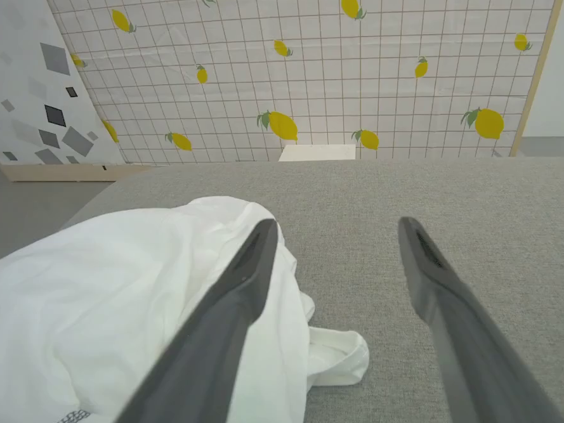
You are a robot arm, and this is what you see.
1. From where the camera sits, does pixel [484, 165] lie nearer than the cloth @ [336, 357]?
No
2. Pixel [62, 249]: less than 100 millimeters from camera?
No
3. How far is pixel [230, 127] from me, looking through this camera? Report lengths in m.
About 0.977 meters.
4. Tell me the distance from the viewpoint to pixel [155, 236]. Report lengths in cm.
Roughly 24.3 centimeters from the viewpoint.
